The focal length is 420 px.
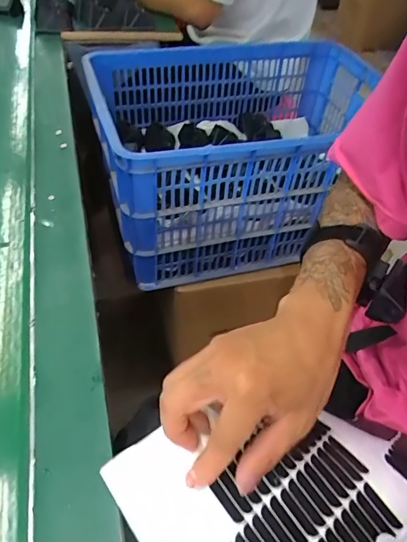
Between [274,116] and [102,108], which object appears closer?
[102,108]

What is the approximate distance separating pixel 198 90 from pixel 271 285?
459mm

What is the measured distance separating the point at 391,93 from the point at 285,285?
1.768 feet

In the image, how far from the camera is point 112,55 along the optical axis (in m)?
0.809

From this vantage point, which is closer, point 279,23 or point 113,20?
point 113,20

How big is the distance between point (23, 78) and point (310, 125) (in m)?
0.662

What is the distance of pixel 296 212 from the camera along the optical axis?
2.560 ft

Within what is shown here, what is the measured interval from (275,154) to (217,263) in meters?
0.248

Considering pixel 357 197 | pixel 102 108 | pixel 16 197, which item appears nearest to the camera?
pixel 357 197

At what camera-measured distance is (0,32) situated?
892 millimetres

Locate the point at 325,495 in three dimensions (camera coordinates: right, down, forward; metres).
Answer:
(0.089, 0.163, 0.302)

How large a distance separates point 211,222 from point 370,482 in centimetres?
50.3

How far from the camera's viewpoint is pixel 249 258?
33.00 inches

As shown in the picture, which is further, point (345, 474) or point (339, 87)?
point (339, 87)

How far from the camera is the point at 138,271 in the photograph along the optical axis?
0.776 meters

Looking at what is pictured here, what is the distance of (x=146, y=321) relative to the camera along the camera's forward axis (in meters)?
1.055

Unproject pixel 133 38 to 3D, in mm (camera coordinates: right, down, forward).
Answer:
(-137, -458, 819)

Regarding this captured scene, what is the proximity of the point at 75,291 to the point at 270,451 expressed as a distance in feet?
0.716

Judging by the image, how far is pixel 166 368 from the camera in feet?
3.364

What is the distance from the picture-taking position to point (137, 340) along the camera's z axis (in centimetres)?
103.7

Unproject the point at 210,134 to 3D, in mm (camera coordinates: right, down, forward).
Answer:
(15, -304, 923)

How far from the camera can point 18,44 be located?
95.1 centimetres

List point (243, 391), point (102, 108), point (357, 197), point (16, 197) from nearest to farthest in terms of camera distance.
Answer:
point (243, 391), point (357, 197), point (16, 197), point (102, 108)
